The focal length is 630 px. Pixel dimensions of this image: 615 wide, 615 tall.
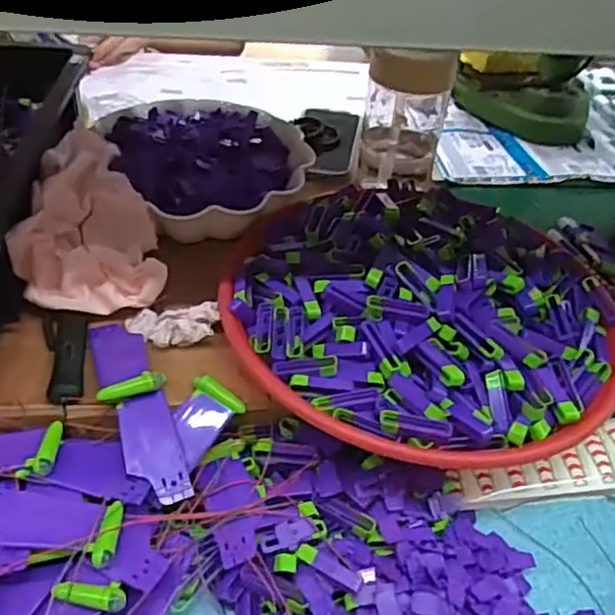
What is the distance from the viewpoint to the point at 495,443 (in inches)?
16.64

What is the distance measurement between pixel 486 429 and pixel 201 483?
0.628 ft

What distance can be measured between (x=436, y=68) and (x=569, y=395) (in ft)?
1.09

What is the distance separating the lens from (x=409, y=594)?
1.296 feet

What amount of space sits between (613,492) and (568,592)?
0.10 meters

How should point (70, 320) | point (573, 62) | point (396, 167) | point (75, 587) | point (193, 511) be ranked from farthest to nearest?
point (573, 62)
point (396, 167)
point (70, 320)
point (193, 511)
point (75, 587)

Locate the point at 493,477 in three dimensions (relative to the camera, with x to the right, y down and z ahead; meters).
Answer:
(0.138, 0.126, 0.466)

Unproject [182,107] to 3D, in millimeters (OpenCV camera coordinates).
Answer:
(-134, -214, 672)

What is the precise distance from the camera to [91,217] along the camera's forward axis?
0.53 m

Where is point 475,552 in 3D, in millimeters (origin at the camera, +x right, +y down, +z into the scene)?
(114, 166, 426)

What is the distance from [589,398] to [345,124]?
47.9 centimetres

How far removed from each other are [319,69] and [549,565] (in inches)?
36.35

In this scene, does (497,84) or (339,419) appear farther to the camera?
(497,84)

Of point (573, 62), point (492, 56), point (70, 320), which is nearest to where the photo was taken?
point (70, 320)

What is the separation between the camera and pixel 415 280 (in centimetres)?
48.4

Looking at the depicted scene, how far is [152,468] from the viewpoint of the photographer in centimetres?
41.5

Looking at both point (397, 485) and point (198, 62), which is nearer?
point (397, 485)

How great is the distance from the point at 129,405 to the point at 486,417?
0.795ft

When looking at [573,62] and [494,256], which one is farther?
[573,62]

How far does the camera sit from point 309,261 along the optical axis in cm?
50.8

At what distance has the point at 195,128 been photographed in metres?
0.62

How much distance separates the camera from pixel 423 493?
1.433 feet

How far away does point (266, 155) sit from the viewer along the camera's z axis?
62.2 cm
